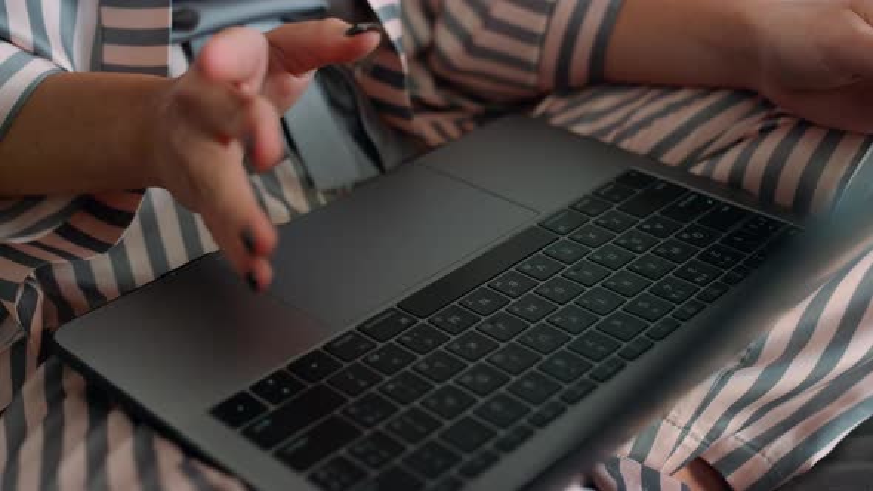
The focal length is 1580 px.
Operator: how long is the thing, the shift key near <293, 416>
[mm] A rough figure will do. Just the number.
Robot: 43
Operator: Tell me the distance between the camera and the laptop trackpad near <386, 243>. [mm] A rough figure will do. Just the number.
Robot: 818
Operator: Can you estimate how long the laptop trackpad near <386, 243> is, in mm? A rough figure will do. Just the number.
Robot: 138
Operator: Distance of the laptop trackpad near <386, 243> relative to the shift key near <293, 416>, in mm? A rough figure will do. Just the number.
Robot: 149
